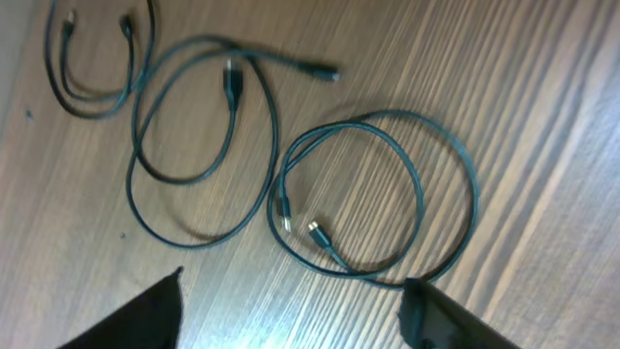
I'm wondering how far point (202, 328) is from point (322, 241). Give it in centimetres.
It's about 17.7 centimetres.
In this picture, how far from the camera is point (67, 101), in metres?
I'd estimate 0.448 metres.
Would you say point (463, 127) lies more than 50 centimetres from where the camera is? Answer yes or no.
no
